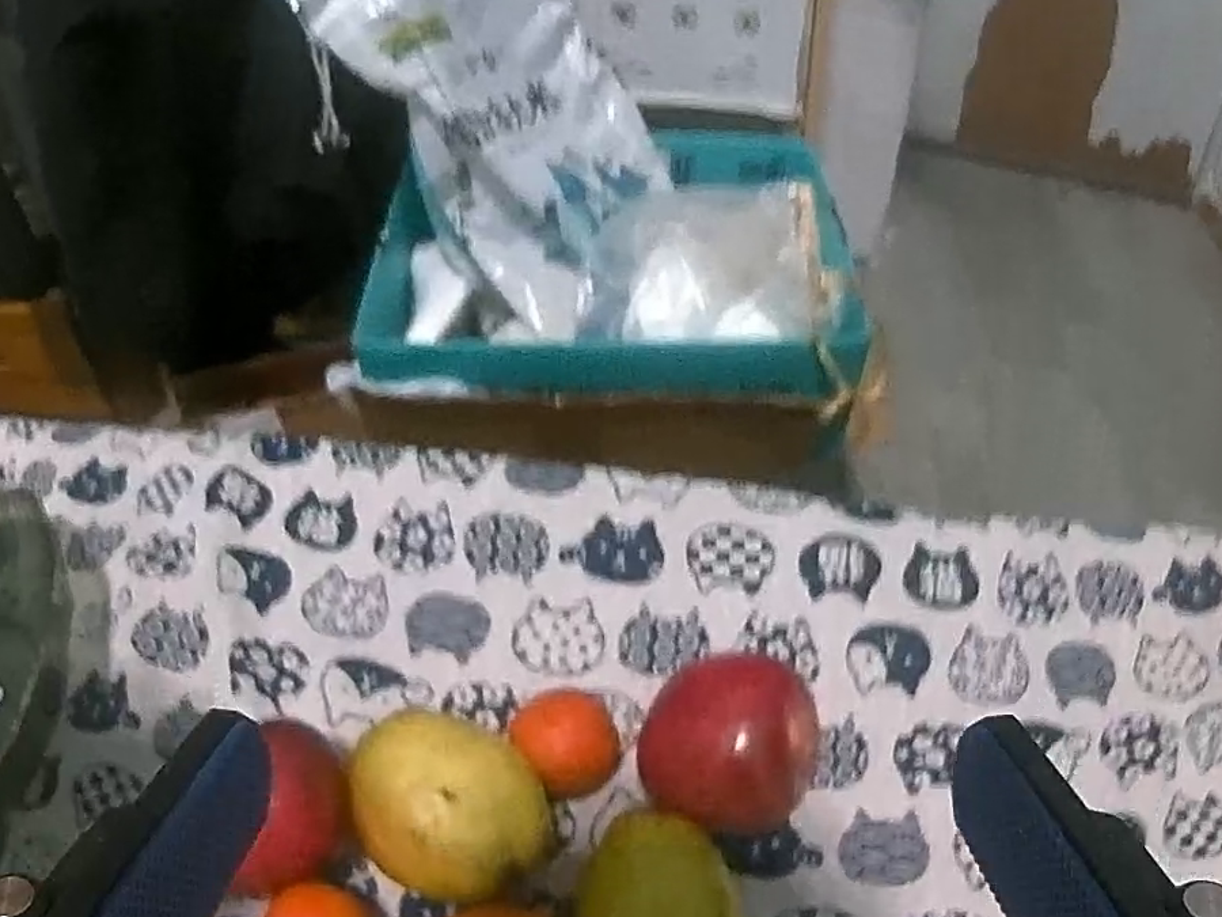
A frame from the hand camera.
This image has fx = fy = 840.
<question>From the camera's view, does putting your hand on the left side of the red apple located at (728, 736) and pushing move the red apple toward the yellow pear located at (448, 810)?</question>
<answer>no</answer>
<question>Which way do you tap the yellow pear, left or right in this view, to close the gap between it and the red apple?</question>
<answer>right</answer>
